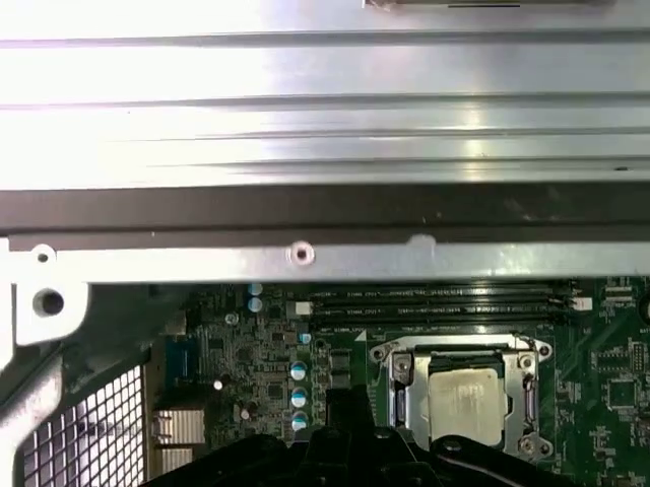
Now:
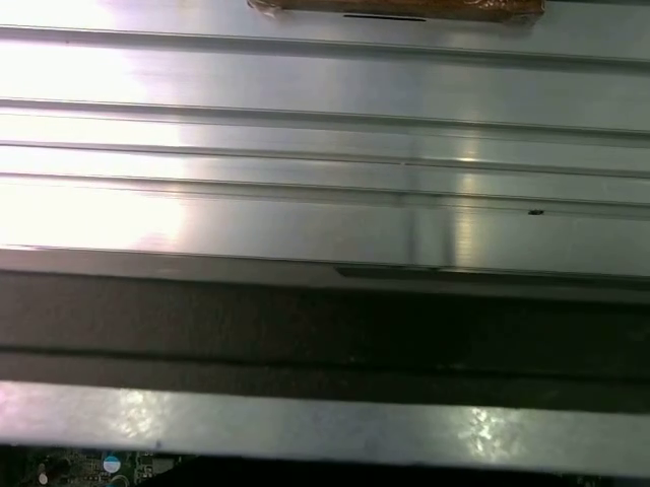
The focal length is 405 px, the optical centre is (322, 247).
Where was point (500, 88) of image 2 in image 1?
[586, 62]
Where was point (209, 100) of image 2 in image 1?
[338, 88]
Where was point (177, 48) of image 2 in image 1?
[307, 43]
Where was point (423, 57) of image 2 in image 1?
[519, 39]
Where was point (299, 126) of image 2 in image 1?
[415, 105]
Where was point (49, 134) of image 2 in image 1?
[198, 126]
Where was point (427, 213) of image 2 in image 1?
[526, 174]
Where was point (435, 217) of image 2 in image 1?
[533, 177]
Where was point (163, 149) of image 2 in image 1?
[298, 133]
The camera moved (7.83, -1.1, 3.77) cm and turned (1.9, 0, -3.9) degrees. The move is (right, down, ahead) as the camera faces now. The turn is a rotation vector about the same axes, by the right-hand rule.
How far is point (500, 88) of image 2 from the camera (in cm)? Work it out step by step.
Same point in image 1: (586, 62)
Lens distortion: small
Without the rotation = (586, 62) rotated by (-1.9, 0, 3.9) degrees = (594, 96)
Parallax in x = 594 - 500 = 94 px
Pixels from centre = 594 - 322 = 272 px
Depth = (focal length * move right - pixels from centre * move ahead) / parallax = (405 * 7.83 - 272 * 3.77) / 94 = (3171.15 - 1025.44) / 94 = 2145.71 / 94 = 22.8 cm
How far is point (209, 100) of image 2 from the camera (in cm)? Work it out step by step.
Same point in image 1: (338, 88)
Lens distortion: small
Without the rotation = (338, 88) rotated by (-1.9, 0, 3.9) degrees = (348, 105)
Parallax in x = 348 - 209 = 139 px
Pixels from centre = 348 - 322 = 26 px
Depth = (focal length * move right - pixels from centre * move ahead) / parallax = (405 * 7.83 - 26 * 3.77) / 139 = (3171.15 - 98.02) / 139 = 3073.13 / 139 = 22.1 cm
